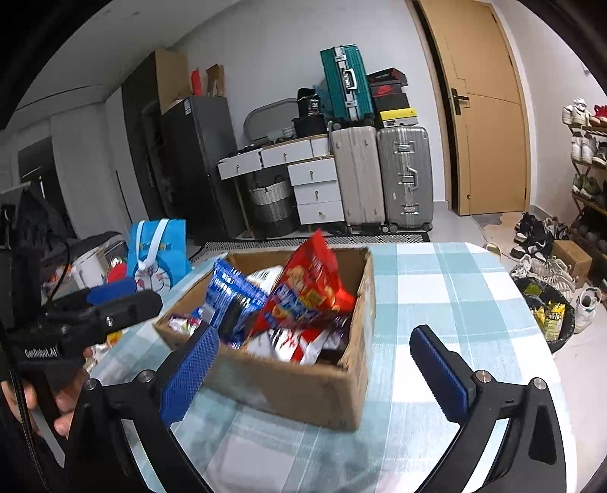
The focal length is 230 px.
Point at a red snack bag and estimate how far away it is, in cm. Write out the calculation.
Location: (308, 293)
Edge pixels: (257, 316), (337, 269)
Size in pixels = √((337 - 257)² + (316 - 269)²) = 93 px
True size ≈ 8.0 cm
Depth = focal length × true size / size in pixels = 230 × 8.0 / 93 = 19.8 cm
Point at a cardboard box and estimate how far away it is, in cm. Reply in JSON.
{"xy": [319, 394], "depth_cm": 15.0}
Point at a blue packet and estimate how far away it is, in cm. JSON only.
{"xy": [232, 305], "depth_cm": 22.7}
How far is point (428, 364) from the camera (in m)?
0.083
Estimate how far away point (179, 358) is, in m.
0.073
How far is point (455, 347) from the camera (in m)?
0.241
